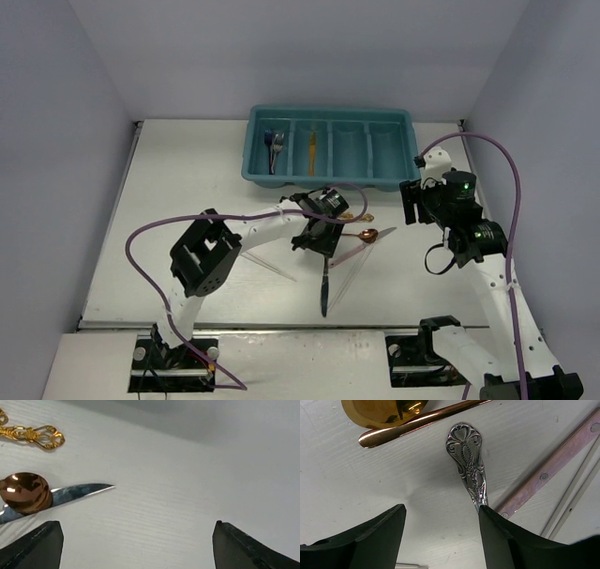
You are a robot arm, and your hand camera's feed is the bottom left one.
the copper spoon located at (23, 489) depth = 34.0 centimetres.
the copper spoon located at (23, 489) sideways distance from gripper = Left by 11.0 centimetres.
